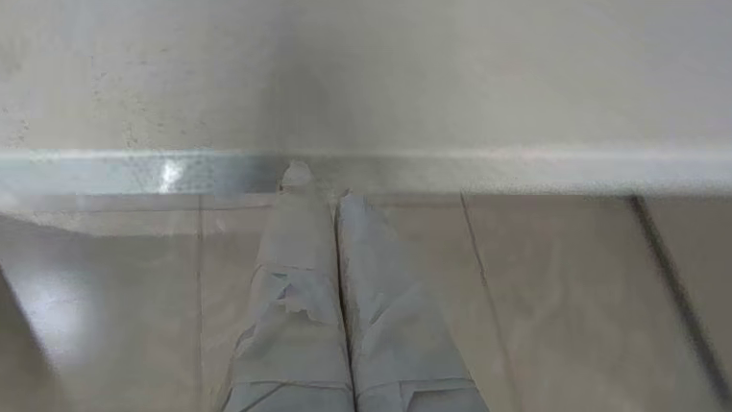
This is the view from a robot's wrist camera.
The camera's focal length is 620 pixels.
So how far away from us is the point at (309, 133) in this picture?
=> Seen from the camera, the point at (309, 133) lies at a depth of 391 millimeters.
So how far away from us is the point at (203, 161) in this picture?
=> Seen from the camera, the point at (203, 161) lies at a depth of 361 millimeters.
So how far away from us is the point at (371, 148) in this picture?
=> Seen from the camera, the point at (371, 148) lies at a depth of 394 millimeters.
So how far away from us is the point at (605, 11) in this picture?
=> Seen from the camera, the point at (605, 11) lies at a depth of 509 millimeters.
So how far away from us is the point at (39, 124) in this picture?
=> Seen from the camera, the point at (39, 124) lies at a depth of 354 millimeters.
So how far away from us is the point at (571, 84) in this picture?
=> Seen from the camera, the point at (571, 84) lies at a depth of 456 millimeters.
